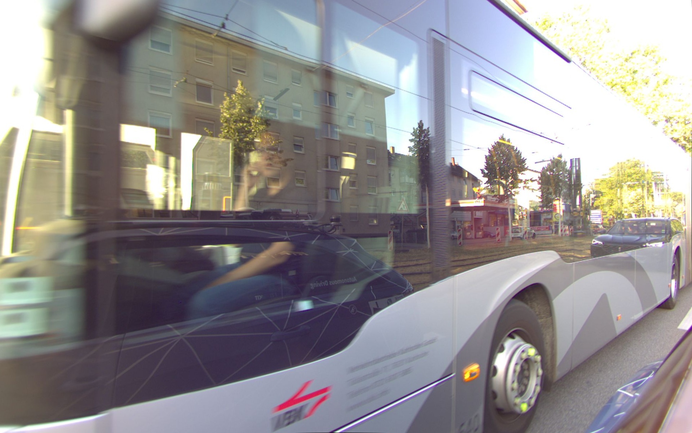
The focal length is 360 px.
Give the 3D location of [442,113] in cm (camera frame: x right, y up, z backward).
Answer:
(50, 48, -179)

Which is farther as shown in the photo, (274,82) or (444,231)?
(444,231)

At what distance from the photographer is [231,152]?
115 cm

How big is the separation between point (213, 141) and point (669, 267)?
22.1 ft

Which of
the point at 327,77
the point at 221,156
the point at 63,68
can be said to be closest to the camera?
the point at 221,156

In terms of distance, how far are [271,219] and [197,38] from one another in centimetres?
80

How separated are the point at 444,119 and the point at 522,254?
10.3 feet

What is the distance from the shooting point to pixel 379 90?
1.42 meters

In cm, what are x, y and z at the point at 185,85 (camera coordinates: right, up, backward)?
(-46, 36, -106)

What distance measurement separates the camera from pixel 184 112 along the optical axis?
1070 millimetres

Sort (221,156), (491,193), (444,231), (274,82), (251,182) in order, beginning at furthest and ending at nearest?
(444,231)
(491,193)
(274,82)
(251,182)
(221,156)

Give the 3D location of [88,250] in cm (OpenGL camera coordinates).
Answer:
(-202, -30, -286)

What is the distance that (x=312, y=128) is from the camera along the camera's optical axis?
1.25 m

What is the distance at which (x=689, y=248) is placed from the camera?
6832mm

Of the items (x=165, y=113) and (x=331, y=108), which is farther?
(x=331, y=108)

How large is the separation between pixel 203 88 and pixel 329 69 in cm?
45

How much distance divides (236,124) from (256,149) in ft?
0.32

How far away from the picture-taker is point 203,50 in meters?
1.12

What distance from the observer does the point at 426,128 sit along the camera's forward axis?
1.68 m

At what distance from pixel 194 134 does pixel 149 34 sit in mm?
288

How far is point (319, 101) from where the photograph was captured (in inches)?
51.8

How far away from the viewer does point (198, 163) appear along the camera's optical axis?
105 cm

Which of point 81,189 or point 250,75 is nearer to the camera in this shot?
point 250,75
